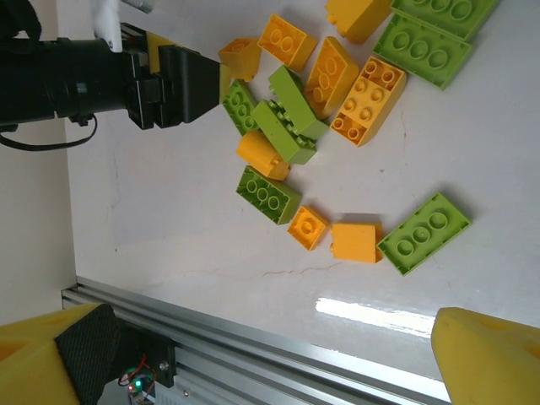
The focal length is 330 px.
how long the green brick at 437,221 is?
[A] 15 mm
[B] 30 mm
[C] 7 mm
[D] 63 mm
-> D
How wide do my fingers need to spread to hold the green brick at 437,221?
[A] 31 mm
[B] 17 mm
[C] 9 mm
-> A
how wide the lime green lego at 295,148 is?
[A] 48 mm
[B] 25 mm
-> B
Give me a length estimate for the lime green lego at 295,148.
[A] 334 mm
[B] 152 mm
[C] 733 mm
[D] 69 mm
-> D
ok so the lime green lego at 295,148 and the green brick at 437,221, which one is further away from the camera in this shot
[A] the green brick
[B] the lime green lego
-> B
